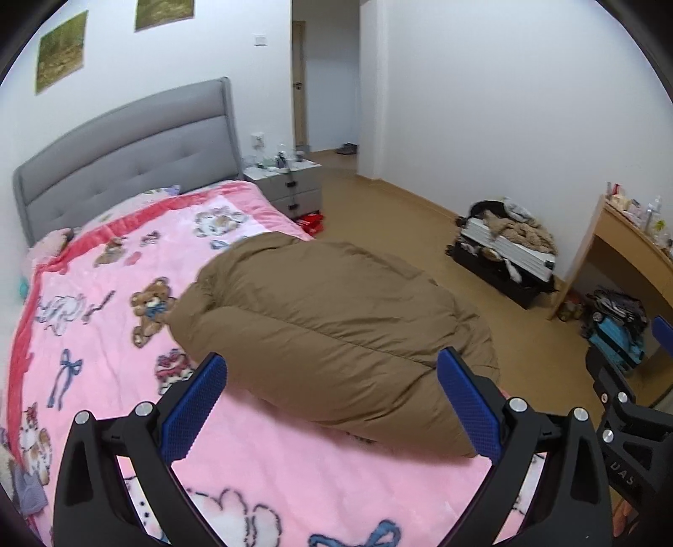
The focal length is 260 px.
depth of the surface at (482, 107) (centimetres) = 129.0
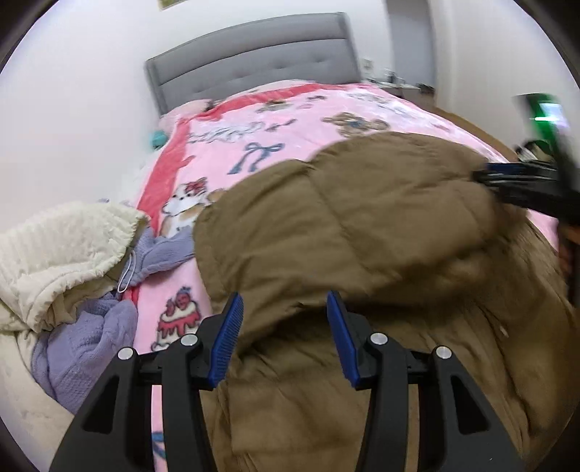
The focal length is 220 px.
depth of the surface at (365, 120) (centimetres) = 65.7
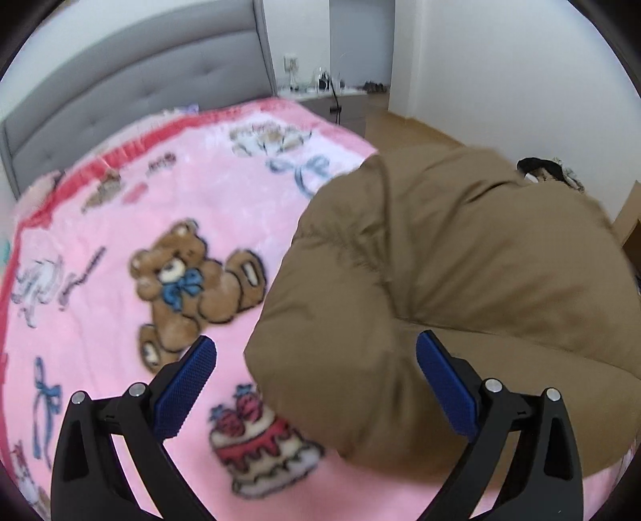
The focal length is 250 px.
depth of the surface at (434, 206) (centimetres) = 15.3
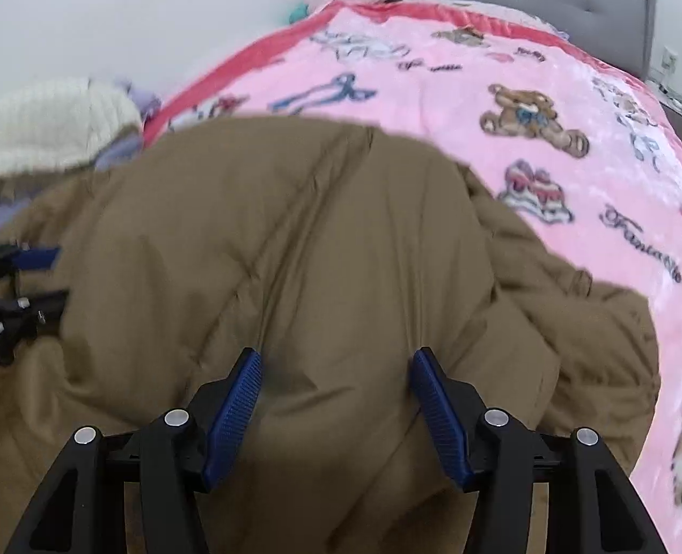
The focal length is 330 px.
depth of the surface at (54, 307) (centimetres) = 12.1
